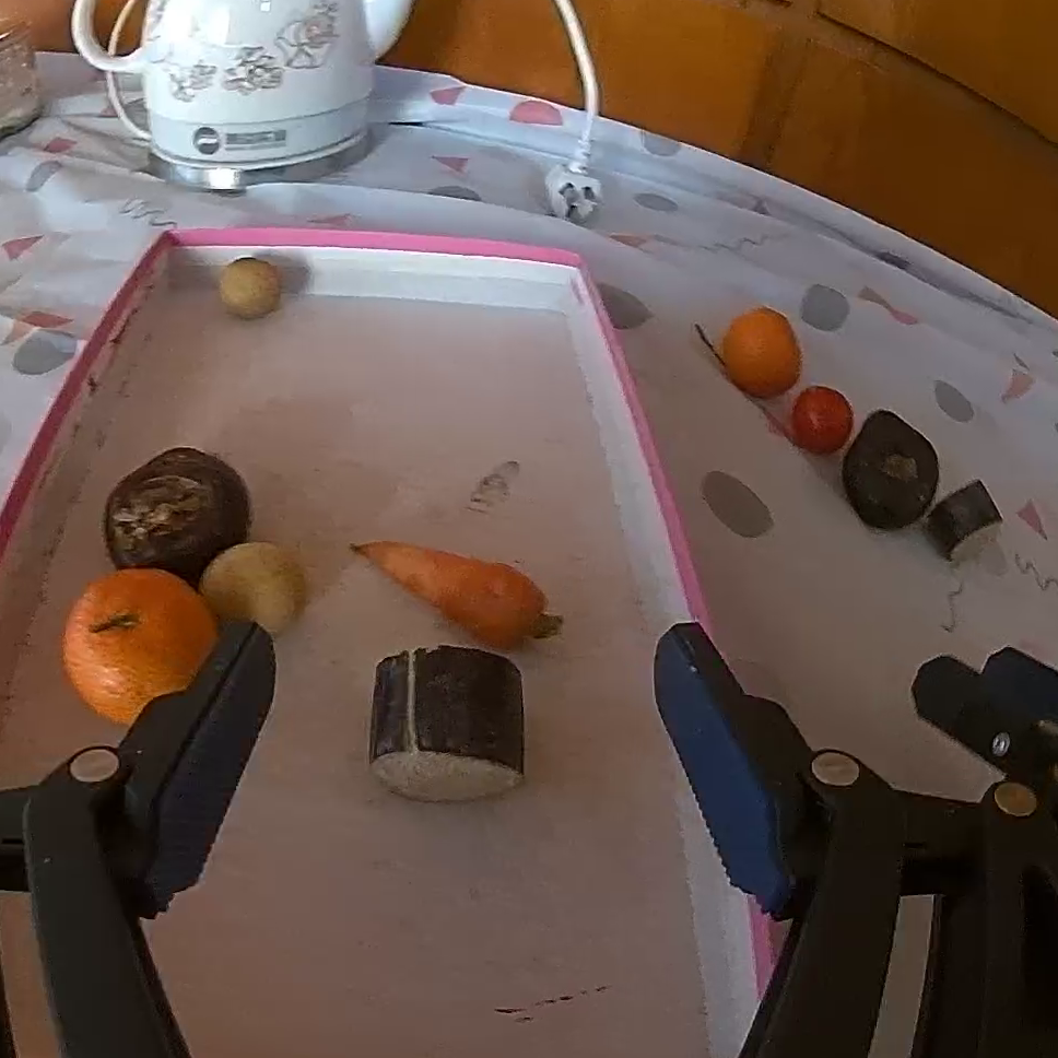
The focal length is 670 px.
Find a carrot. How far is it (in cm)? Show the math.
Pixel: (458, 588)
Opposite edges: (435, 613), (472, 557)
Size in the image = sqrt((472 - 435)**2 + (613 - 557)**2) = 67 px
Physical size ~ 1.8 cm
Distance = focal length * physical size / size in the image = 670 * 1.8 / 67 = 18.0 cm
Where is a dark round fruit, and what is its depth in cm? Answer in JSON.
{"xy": [176, 512], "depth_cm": 16.8}
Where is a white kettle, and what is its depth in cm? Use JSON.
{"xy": [250, 38], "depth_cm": 29.9}
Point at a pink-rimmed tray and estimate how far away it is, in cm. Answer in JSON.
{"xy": [627, 415], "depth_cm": 21.6}
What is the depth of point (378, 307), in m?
0.281
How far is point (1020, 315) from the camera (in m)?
0.419
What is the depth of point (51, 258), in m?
0.293
